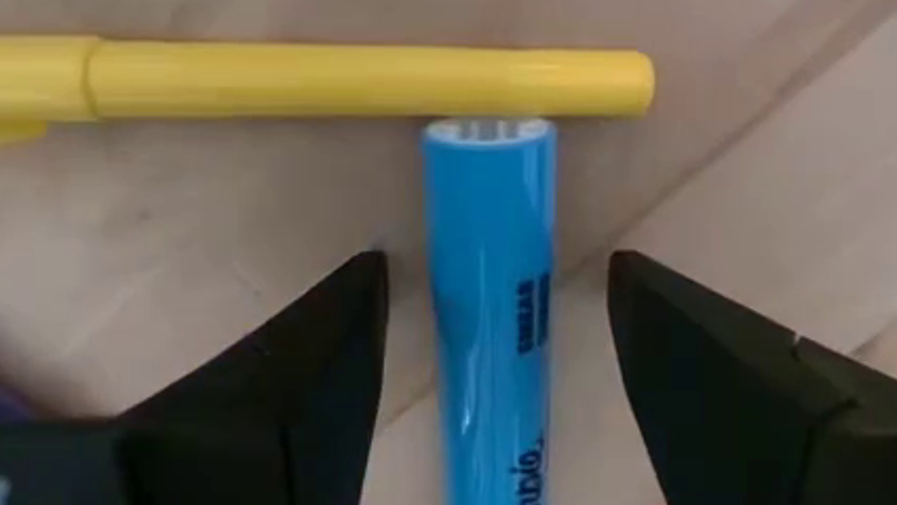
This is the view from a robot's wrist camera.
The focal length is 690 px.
Q: If the picture were mirrored horizontally, on which side of the yellow marker at (201, 83) would the blue marker at (490, 309) show up, left or right?
A: Left
Q: Of the left or right border of the picture, which does the yellow marker at (201, 83) sit away from?
A: Right
Q: Which has less clearance from the photo's bottom edge, the blue marker at (490, 309) or the yellow marker at (201, 83)?
A: The blue marker
